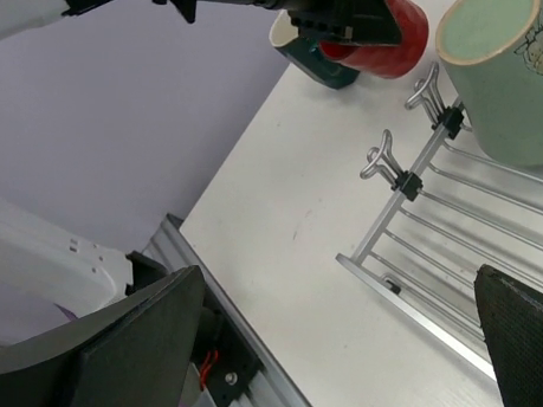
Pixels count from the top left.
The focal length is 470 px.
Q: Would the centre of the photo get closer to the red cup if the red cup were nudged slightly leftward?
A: yes
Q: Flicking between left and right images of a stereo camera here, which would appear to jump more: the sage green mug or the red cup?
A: the sage green mug
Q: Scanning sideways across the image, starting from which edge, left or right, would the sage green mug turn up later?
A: left
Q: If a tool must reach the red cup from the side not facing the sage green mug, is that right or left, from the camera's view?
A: left
